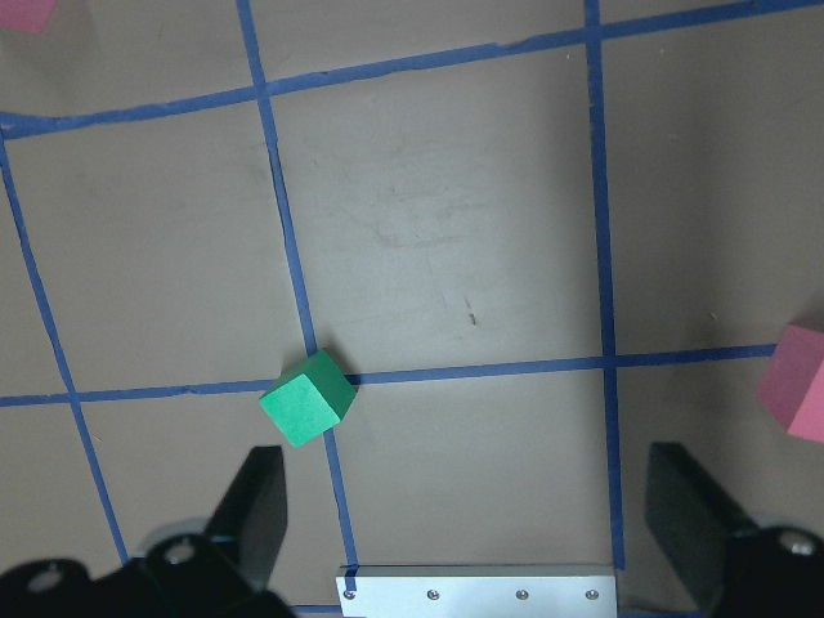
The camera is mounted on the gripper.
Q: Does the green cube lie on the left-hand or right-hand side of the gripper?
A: left
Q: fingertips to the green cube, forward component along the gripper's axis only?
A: ~28.4 centimetres
